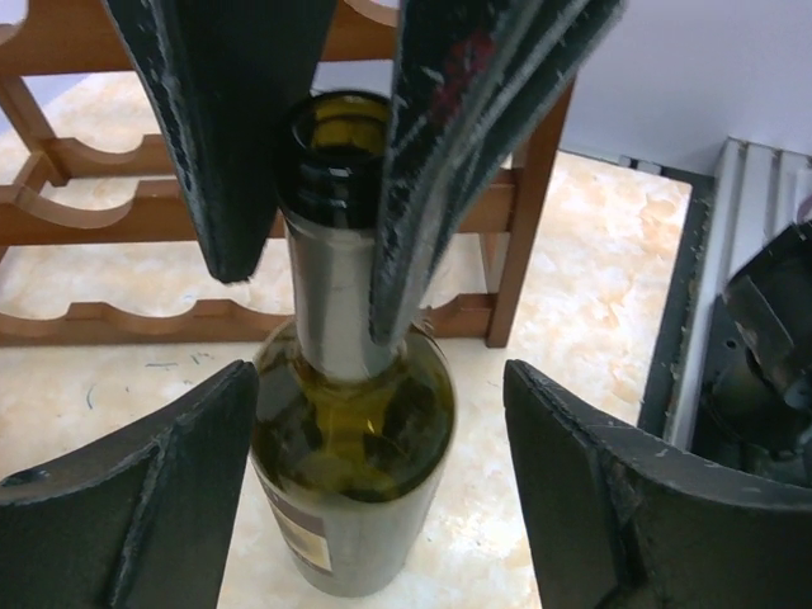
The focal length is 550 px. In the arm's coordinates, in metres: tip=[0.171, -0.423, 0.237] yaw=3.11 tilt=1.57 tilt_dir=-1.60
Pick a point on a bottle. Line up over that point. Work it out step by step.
Bottle: pixel (355, 400)
Going straight down, the gripper lands at: (378, 375)
Error right in the picture ~ -0.006 m
Error up in the picture ~ -0.005 m
Picture right, in the arm's axes = (cos(yaw), sin(yaw)) = (cos(3.11), sin(3.11)) = (-1.000, 0.032)
Picture up, in the arm's axes = (-sin(yaw), cos(yaw)) = (-0.032, -1.000)
Move = error right * picture right + error up * picture up = -0.006 * (-1.000, 0.032) + (-0.005) * (-0.032, -1.000) = (0.006, 0.005) m
New position = tip + move = (0.171, -0.423) + (0.006, 0.005) = (0.177, -0.418) m
Length of the move = sqrt(0.006**2 + 0.005**2) = 0.008 m
Lined up before the move (within 0.02 m)? 0.008 < 0.02, so yes
